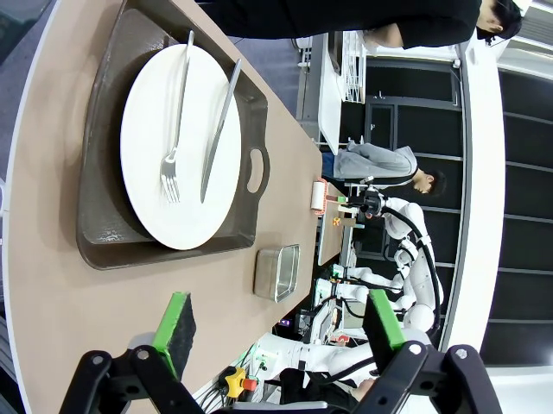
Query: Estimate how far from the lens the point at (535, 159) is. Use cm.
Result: Around 329.1 centimeters.
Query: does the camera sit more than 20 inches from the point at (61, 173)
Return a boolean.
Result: False
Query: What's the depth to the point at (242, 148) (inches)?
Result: 21.5 inches.
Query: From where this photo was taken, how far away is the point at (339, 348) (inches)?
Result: Approximately 43.7 inches.
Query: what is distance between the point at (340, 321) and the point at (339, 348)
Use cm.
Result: About 269.1 centimeters.
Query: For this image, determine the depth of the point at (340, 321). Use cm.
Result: 361.5 centimeters, roughly.
